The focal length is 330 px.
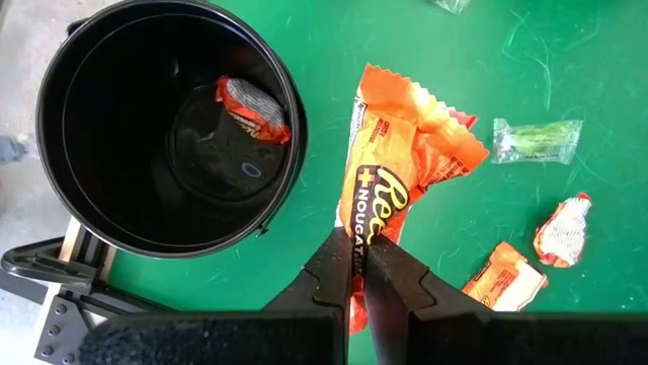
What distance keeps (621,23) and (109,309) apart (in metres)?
0.514

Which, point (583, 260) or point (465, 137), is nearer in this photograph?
point (465, 137)

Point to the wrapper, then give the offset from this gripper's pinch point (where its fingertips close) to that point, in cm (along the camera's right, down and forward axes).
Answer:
[356, 235], offset (-0.1, -0.4, -1.3)

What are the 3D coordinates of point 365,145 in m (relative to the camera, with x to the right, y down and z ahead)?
(0.012, -0.013, 0.103)

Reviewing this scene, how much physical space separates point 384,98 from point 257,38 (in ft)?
0.343

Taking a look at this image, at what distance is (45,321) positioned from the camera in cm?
28.7

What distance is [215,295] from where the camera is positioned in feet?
1.005

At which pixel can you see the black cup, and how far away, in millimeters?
(161, 128), 284 millimeters

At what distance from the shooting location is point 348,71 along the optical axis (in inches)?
11.45

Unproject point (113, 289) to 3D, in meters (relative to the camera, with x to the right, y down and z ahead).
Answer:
(-0.197, 0.096, 0.300)

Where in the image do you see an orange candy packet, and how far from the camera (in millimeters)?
(390, 173), 100 millimeters

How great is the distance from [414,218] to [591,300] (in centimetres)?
18.0

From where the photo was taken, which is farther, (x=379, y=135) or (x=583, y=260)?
(x=583, y=260)

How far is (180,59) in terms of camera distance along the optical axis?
9.57 inches

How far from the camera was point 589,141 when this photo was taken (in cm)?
29.0

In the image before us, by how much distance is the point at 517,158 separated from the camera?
0.284 meters

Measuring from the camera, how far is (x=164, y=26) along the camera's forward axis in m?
0.201

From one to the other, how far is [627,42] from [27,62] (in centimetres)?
155.8

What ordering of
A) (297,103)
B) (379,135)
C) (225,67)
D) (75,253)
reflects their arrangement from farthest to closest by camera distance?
(75,253) > (225,67) > (297,103) > (379,135)

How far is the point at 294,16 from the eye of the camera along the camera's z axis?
289 millimetres
